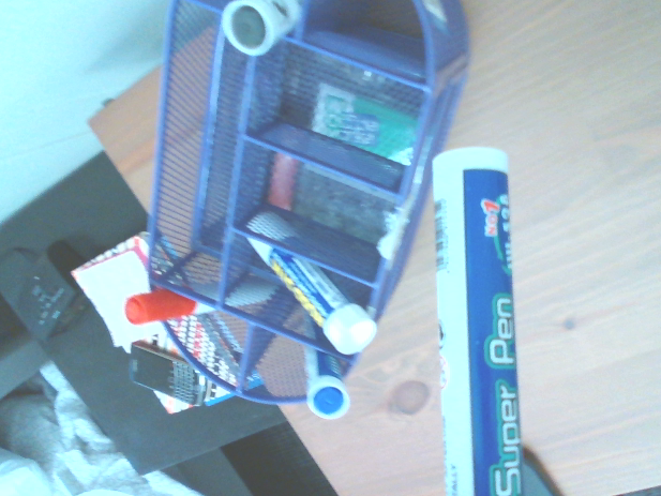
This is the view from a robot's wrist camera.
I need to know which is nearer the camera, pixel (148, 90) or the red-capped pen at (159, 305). The red-capped pen at (159, 305).
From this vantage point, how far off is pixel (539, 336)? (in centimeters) 38 cm.
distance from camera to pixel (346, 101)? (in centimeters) 32 cm.
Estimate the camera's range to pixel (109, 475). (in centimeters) 107 cm.
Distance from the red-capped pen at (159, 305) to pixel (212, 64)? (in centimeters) 12 cm.
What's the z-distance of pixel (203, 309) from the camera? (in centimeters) 34 cm.
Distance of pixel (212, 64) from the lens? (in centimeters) 31 cm.
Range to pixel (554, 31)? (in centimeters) 32 cm.
